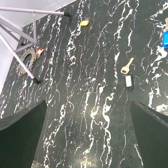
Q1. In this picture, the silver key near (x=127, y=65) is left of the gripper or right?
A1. Right

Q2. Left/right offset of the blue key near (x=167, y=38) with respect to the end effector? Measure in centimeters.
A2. Right by 19.8 centimeters

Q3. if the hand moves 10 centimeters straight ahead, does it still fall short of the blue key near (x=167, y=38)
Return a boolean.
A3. True

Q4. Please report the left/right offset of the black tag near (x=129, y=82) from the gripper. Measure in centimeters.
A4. Right by 10.7 centimeters

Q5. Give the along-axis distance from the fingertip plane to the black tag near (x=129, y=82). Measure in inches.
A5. Around 7.0 inches

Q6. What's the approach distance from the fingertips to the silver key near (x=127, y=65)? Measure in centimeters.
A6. Around 22.7 centimeters

